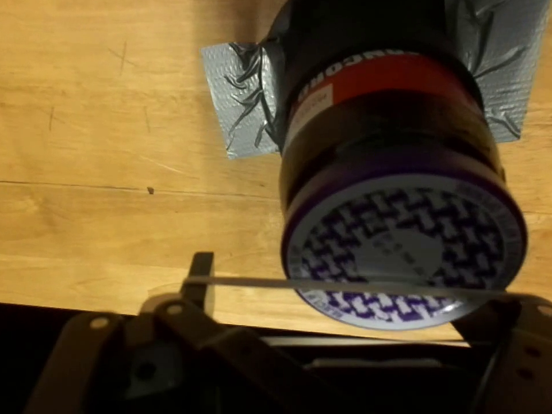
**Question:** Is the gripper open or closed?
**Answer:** Open

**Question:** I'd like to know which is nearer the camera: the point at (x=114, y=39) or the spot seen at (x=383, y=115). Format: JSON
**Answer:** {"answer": "spot seen at (x=383, y=115)"}

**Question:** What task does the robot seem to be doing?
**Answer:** Reaching for a jar

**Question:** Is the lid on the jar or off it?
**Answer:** The lid is on the jar.

